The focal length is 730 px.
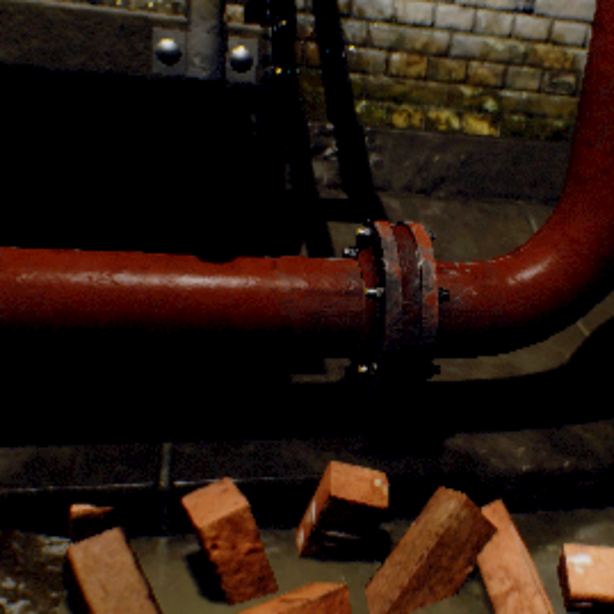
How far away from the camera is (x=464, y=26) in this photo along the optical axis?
267cm

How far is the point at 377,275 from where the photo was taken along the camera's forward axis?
1.50m

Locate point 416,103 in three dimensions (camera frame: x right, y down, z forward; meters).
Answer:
(0.43, -0.78, 2.75)

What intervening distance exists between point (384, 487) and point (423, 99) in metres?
1.76

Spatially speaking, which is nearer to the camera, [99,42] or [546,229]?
[99,42]

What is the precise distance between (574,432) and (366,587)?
0.68 meters

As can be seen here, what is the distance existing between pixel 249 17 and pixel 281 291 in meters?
0.92

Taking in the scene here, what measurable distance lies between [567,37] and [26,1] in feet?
7.02

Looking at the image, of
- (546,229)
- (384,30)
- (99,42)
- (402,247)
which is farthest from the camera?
(384,30)

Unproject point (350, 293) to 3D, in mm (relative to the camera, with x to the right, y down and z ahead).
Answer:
(100, -29, 1508)

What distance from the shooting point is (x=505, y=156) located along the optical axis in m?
2.74

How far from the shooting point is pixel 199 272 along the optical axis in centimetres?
149

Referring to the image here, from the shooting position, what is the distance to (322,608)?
4.19 ft

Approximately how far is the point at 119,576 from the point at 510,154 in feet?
6.93

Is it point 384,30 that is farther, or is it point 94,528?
point 384,30

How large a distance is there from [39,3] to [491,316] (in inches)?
39.8

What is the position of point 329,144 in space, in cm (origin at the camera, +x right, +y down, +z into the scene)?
(10, -59, 266)

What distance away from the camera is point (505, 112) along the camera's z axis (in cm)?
280

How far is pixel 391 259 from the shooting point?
4.77 feet

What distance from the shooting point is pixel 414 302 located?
1438 millimetres

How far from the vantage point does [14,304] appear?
56.2 inches

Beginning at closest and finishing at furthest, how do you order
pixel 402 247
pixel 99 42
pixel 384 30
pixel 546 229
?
1. pixel 99 42
2. pixel 402 247
3. pixel 546 229
4. pixel 384 30

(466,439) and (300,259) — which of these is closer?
(300,259)
